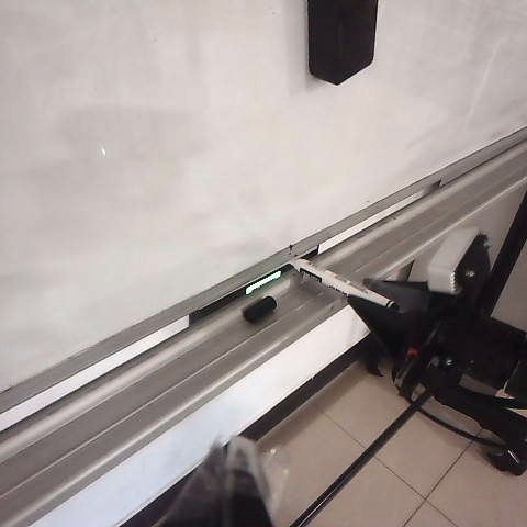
Q1. Sideways distance, fingertips to the whiteboard at pixel (133, 165) (cm)? No need to be exact.
A1. left 8

Q2. What is the forward (approach-axis) distance from the jaw tips to the whiteboard at pixel (133, 165) (cm)? No need to be exact. Just the number.
A2. 24

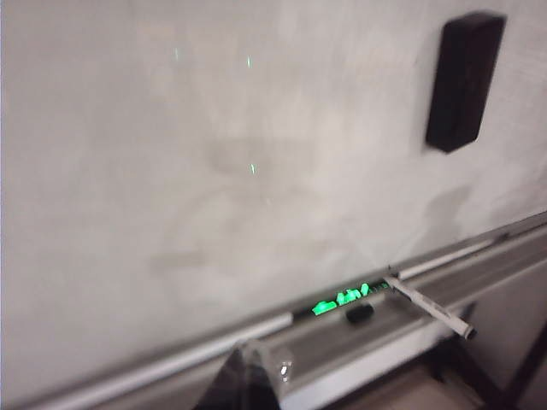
Q3. Sideways distance, fingertips to the eraser at pixel (464, 81) (cm)? No need to be exact.
A3. right 17

Q4. What is the forward (approach-axis) distance from the jaw tips to the green glow at pixel (342, 301) (cm)? No need to be exact. Just the number.
A4. 30

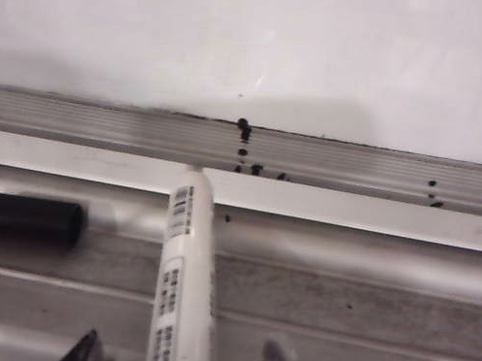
Q5. Sideways distance, fingertips to the whiteboard tray at pixel (370, 273) (cm)? No need to be exact.
A5. right 6

Q6. What is the forward (approach-axis) distance from the jaw tips to the marker at pixel (180, 303) (cm)? No need to be exact. Just the number.
A6. 1

